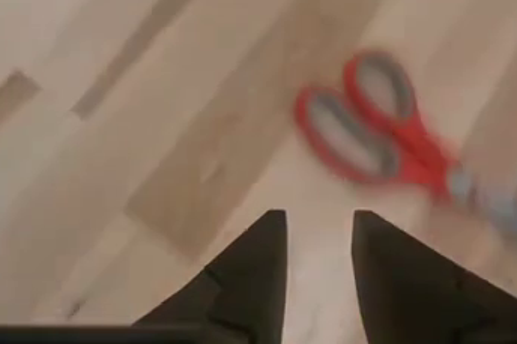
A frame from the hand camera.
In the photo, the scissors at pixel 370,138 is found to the right of the gripper.
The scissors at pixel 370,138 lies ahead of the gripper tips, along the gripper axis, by 17.0 cm.
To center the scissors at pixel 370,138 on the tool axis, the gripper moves 4.5 cm right and 4.0 cm down.
